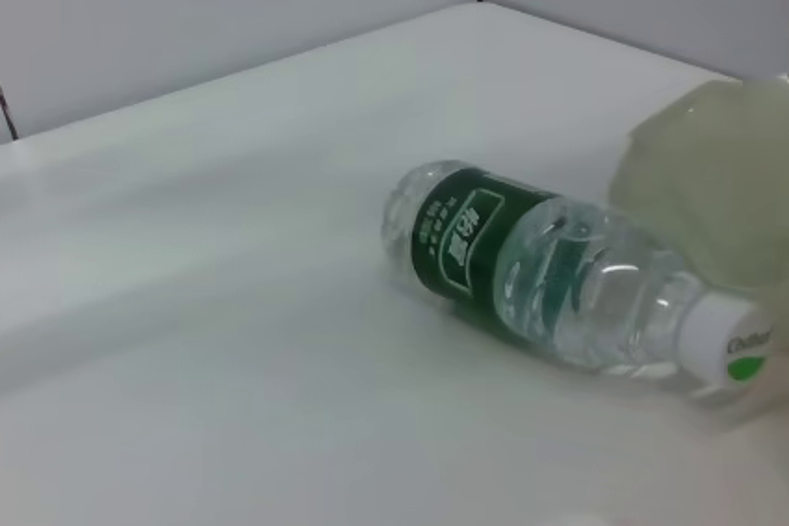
<question>If a slot were cut just big enough for the white cap at x=724, y=342 to pass through lying flat, could the bottle at x=563, y=272 also pass through it?</question>
<answer>no</answer>
<question>If someone wrote a plus sign in front of their answer for the length of the white cap at x=724, y=342 minus the length of the bottle at x=563, y=272, did they err?</question>
<answer>yes</answer>
<question>Assuming x increases rightward, does the bottle at x=563, y=272 have a smaller x-coordinate than the image's centre pixel?</question>
<answer>no</answer>
<question>A list of the two items meant to run from right to left was accidentally written left to right. Which item heads that mistaken list, the white cap at x=724, y=342 or the bottle at x=563, y=272?</question>
<answer>the bottle</answer>
<question>To spot the white cap at x=724, y=342 near the beginning of an edge-to-edge sweep of the photo, should the sweep begin at the left or right edge?</question>
<answer>right</answer>
